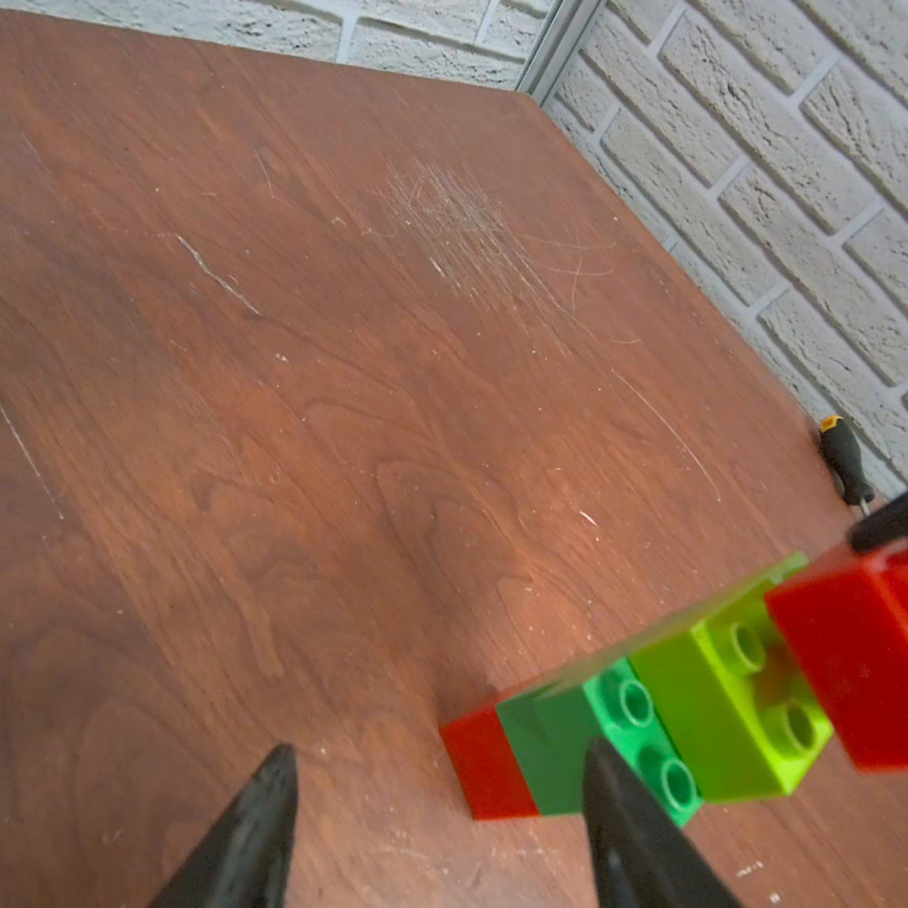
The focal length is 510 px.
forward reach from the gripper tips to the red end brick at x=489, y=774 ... 4 centimetres
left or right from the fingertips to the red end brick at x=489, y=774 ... right
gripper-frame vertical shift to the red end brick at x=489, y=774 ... down 7 centimetres
